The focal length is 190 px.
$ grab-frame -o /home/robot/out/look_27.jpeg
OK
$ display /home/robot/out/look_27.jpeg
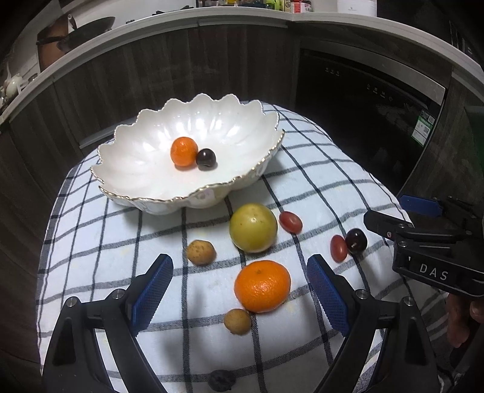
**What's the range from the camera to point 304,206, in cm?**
22.2

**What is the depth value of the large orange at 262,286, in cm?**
13.0

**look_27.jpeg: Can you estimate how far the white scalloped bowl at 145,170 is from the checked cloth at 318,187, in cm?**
26.8

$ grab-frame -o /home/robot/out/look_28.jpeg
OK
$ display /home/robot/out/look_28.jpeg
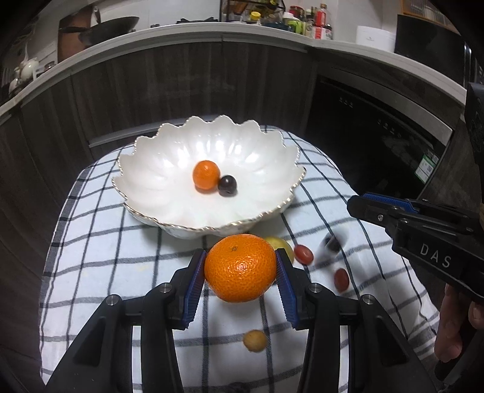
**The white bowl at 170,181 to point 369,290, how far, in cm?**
34.8

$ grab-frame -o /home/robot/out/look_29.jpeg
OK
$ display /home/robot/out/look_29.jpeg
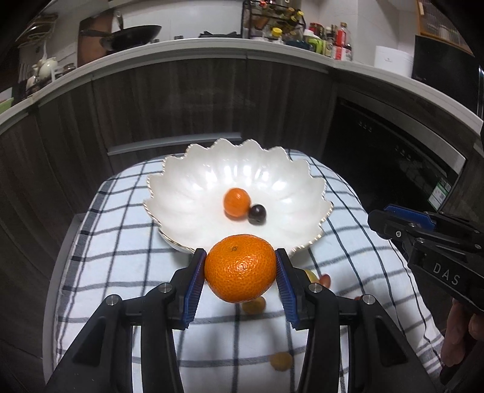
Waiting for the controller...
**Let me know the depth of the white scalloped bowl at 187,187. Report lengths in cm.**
33.4

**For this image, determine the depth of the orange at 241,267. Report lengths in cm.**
9.6

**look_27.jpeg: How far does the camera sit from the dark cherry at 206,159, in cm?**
25.2

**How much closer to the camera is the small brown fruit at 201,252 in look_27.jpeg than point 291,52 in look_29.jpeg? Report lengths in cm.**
32.0

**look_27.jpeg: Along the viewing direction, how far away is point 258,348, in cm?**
12.4

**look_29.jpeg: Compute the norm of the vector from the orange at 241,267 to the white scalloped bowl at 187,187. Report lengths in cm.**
26.5

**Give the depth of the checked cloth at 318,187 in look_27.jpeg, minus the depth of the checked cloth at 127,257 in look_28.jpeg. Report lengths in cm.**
3.6

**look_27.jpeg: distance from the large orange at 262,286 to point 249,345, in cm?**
6.0

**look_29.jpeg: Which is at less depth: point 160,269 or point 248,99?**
point 160,269

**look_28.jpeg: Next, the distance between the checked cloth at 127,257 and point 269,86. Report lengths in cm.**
75.7

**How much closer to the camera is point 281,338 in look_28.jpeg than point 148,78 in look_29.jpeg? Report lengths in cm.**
33.2

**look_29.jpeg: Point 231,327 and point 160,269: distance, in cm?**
12.2

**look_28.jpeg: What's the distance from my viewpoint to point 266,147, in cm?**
33.1

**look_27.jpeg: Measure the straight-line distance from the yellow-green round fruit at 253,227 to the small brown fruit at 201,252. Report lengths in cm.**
5.4

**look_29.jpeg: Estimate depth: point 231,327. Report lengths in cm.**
18.1

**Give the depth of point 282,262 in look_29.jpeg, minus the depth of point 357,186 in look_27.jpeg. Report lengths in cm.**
-13.7

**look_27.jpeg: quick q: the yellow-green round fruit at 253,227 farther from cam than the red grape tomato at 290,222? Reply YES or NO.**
NO

